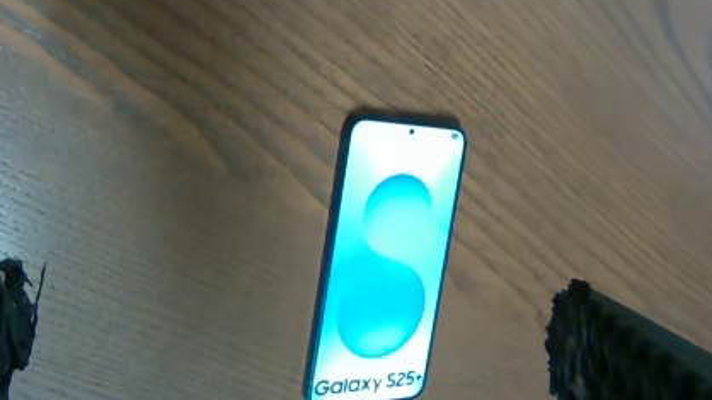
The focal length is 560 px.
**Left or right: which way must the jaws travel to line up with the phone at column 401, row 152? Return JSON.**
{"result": "right"}

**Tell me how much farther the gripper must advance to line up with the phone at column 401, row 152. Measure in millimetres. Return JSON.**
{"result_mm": 182}

